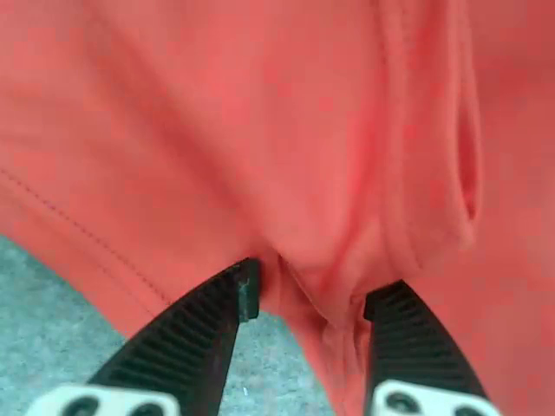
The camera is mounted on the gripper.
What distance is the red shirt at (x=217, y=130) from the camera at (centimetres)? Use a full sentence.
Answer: In camera coordinates, the red shirt at (x=217, y=130) has a depth of 9.9 centimeters.
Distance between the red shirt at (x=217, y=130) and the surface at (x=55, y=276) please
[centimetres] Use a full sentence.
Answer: From the red shirt at (x=217, y=130) to the surface at (x=55, y=276) it is 7.4 centimeters.
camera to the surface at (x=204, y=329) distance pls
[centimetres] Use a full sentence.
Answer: The depth of the surface at (x=204, y=329) is 9.5 centimeters.
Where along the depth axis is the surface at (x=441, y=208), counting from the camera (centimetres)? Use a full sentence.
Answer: From where the picture was taken, the surface at (x=441, y=208) is about 10.3 centimeters away.
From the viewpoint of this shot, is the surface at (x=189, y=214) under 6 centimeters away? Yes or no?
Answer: No.
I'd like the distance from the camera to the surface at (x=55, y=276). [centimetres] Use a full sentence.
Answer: The camera is separated from the surface at (x=55, y=276) by 12.5 centimeters.
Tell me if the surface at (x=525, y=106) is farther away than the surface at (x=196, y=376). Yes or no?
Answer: Yes.
